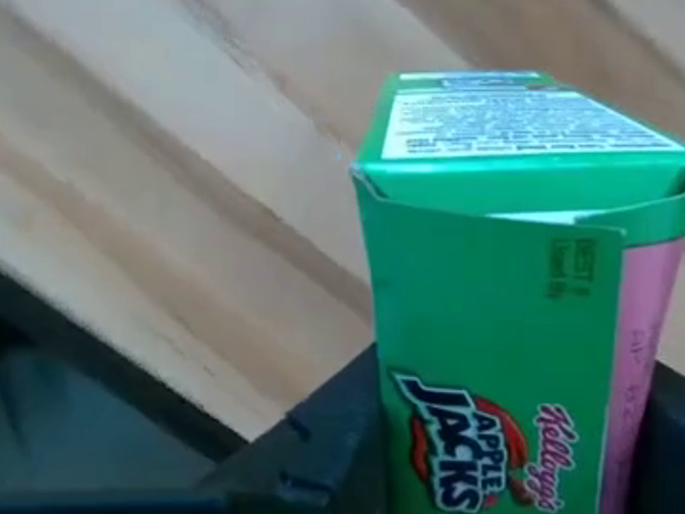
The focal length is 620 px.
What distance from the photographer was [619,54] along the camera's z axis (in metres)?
0.186

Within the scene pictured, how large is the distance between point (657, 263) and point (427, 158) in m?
0.028

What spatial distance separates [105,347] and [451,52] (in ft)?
0.604

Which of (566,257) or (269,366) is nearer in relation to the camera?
(566,257)

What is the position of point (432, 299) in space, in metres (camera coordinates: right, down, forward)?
(0.010, 0.005, 0.069)

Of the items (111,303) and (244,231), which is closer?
(244,231)

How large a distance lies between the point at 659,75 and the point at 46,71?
0.691 feet

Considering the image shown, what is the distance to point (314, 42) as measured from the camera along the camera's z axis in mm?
209

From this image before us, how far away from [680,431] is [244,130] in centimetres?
18.7

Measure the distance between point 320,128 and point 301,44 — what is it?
2.8 cm

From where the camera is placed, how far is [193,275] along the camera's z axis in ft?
0.829

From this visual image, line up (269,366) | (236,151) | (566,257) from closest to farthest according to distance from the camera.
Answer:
(566,257), (236,151), (269,366)

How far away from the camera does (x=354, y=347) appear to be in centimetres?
24.8

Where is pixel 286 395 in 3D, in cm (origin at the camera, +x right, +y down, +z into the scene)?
(-2.2, 5.7, 26.4)

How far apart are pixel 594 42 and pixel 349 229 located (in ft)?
0.347

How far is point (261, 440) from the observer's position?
72 millimetres

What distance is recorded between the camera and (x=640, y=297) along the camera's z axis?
0.213 ft

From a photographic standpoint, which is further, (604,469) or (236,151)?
(236,151)

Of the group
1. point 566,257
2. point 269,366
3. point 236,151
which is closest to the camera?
point 566,257

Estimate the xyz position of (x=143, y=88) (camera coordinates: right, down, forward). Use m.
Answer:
(-0.068, -0.059, 0.230)

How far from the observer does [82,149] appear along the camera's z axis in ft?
0.800

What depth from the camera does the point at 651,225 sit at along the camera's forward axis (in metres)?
0.062

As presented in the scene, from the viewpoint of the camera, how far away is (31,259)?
0.267 meters
